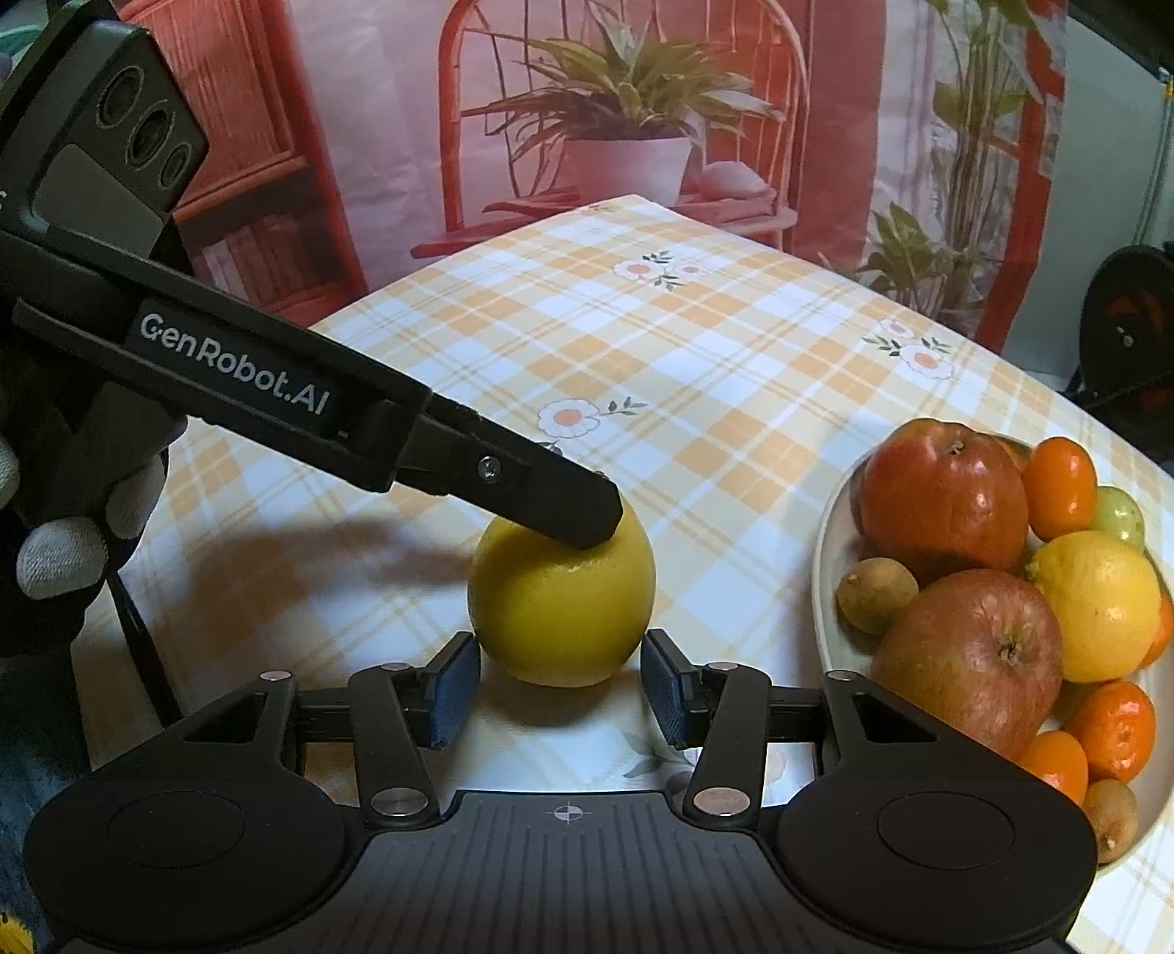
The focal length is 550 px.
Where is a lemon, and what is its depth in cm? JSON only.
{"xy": [556, 614], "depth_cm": 12.3}
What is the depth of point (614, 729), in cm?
16.3
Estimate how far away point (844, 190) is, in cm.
53.5
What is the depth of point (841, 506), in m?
0.182
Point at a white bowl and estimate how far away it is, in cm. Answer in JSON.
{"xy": [845, 647], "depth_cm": 16.1}
